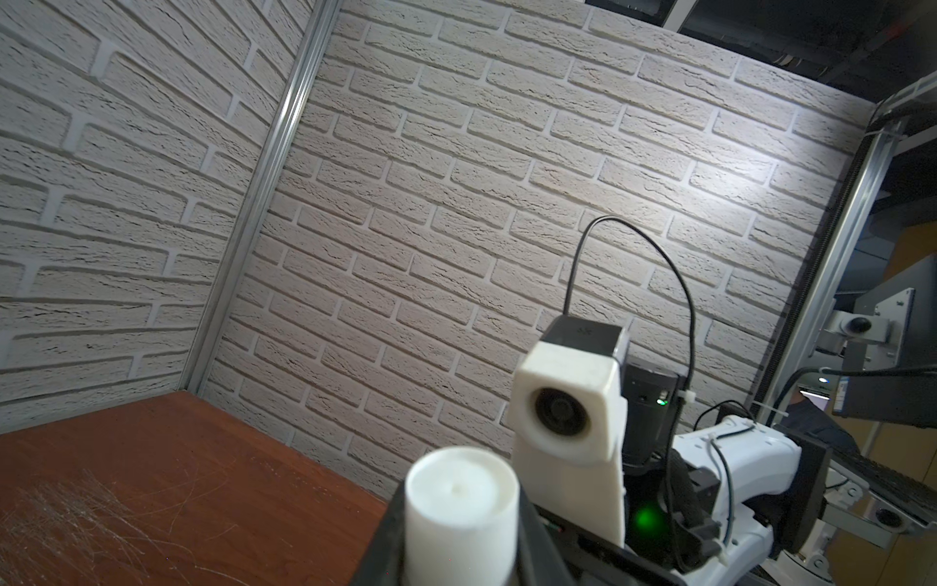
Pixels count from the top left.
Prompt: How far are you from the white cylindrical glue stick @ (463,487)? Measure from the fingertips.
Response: 27 millimeters

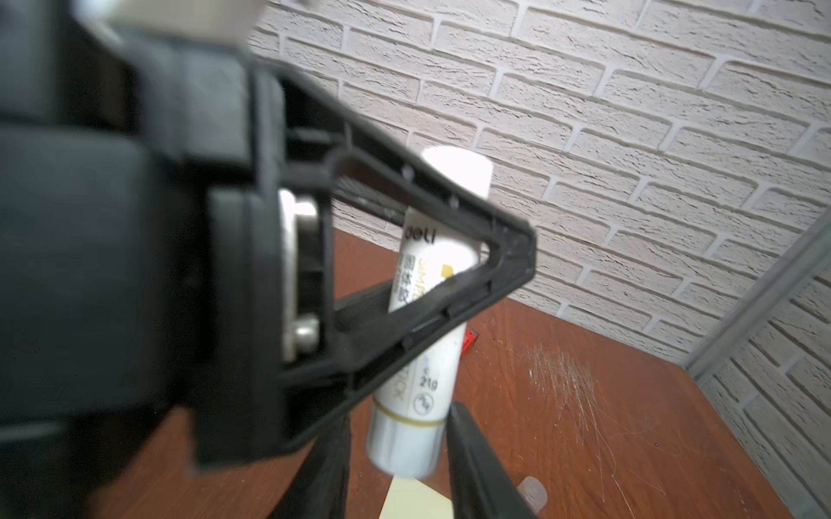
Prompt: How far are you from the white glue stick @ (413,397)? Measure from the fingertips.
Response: 19 millimeters

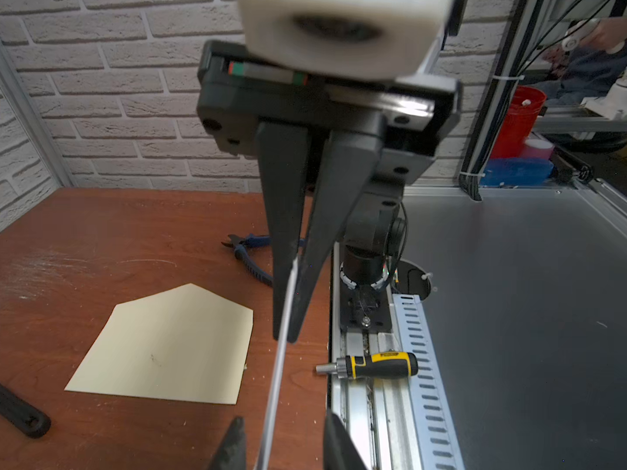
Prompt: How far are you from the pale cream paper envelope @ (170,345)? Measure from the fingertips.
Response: 356 millimeters

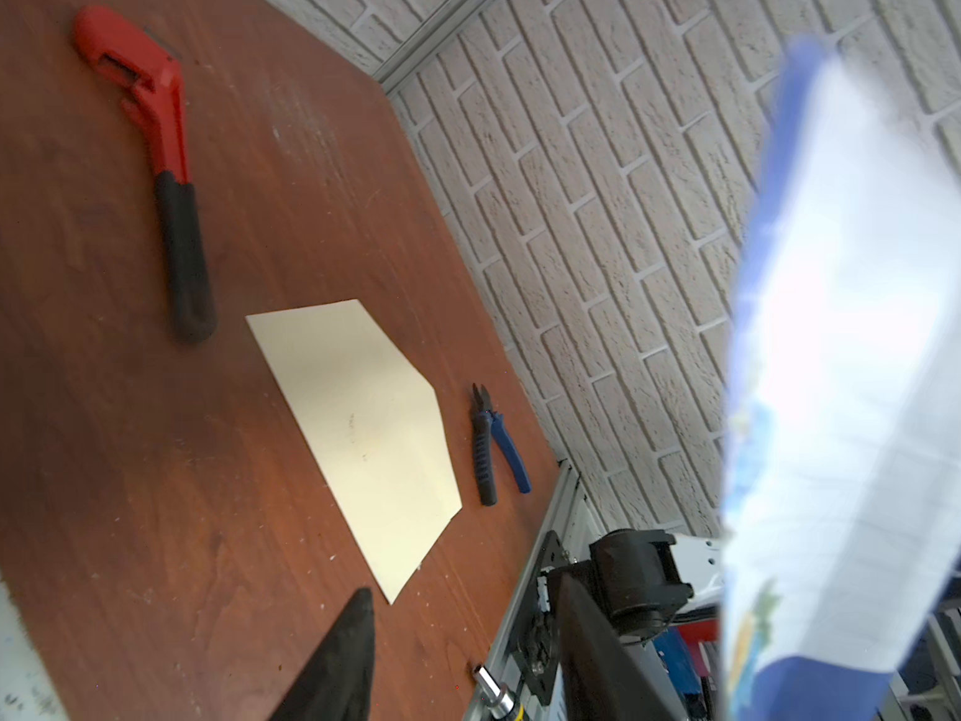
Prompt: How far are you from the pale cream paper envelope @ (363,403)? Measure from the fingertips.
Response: 288 millimeters

